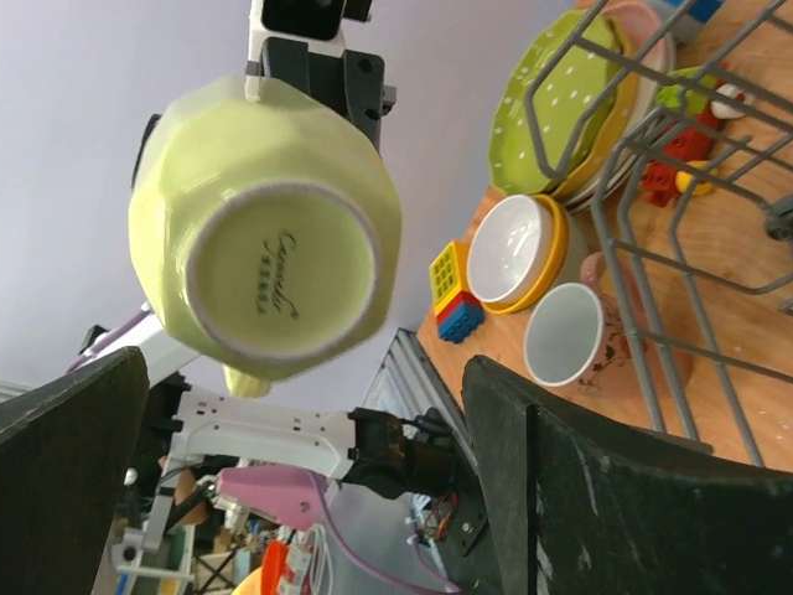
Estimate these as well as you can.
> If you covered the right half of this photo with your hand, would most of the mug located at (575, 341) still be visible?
no
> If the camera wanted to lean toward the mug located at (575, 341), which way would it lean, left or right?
right
